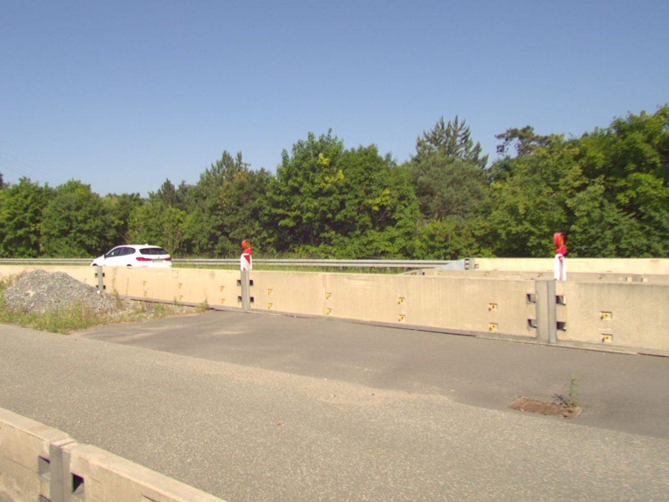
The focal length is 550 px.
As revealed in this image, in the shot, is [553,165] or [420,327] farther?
[553,165]

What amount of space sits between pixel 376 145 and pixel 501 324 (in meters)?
29.0

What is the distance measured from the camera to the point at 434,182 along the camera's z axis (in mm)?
37364

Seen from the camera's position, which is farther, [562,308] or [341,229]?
[341,229]

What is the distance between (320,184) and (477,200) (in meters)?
9.65

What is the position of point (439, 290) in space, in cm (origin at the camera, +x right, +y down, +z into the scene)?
(162, 60, 890)

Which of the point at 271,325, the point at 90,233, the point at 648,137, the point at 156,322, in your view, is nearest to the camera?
the point at 271,325

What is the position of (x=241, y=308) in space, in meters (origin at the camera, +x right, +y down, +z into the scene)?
(-1.99, 1.20, 11.54)

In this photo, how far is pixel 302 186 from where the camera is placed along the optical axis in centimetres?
3386

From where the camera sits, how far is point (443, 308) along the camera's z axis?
884 cm

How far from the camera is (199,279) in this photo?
12313 mm

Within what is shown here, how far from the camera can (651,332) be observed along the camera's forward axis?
7.25 metres

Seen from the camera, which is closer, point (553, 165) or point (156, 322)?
point (156, 322)

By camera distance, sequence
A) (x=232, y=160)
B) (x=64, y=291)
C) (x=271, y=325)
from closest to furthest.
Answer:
(x=271, y=325), (x=64, y=291), (x=232, y=160)

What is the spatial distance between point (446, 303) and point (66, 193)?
156 feet

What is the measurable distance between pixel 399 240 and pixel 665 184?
12444 millimetres

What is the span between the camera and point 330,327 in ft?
30.9

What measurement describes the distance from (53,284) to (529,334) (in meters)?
10.3

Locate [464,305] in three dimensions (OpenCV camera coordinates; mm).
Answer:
(1926, 804, 8656)

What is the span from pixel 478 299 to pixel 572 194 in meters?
26.4

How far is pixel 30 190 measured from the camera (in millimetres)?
48864

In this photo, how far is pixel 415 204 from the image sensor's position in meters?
33.0

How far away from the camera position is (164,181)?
64884 mm
